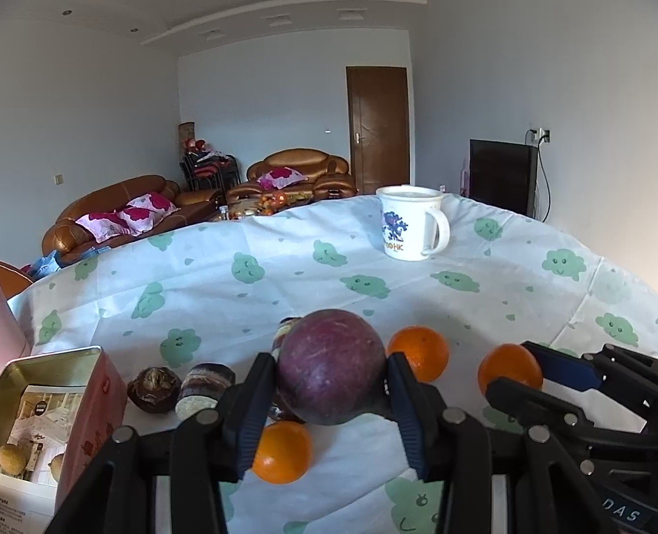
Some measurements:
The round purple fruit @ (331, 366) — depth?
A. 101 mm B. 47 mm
A
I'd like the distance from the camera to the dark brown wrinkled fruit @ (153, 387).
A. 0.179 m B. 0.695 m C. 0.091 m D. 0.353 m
A
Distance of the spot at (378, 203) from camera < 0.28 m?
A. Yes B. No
B
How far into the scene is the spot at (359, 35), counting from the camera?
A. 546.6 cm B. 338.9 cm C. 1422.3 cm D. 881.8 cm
B
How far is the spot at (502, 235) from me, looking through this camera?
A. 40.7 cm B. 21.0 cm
A
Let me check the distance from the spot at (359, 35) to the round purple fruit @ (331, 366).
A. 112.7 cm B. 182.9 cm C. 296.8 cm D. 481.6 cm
D
